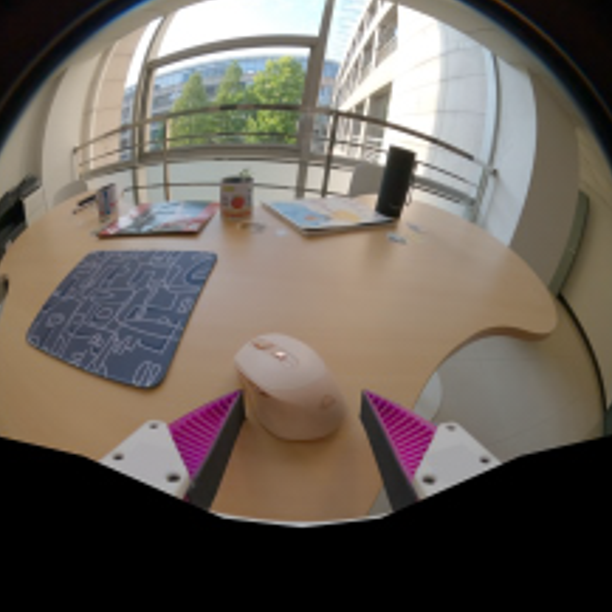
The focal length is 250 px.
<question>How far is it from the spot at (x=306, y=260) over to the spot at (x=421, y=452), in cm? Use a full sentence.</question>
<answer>From the spot at (x=306, y=260) to the spot at (x=421, y=452) it is 34.4 cm.</answer>
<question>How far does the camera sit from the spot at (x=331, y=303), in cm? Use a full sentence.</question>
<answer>The range from the camera to the spot at (x=331, y=303) is 31.9 cm.</answer>
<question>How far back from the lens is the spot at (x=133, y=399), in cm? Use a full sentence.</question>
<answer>The spot at (x=133, y=399) appears at a camera distance of 17.6 cm.</answer>
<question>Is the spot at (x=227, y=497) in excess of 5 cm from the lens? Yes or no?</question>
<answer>Yes.</answer>
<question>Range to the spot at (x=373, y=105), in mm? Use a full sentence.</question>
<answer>Relative to the camera, the spot at (x=373, y=105) sits at a depth of 1371 mm.</answer>
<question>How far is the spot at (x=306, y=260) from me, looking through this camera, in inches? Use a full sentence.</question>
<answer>The z-distance from the camera to the spot at (x=306, y=260) is 15.5 in.</answer>
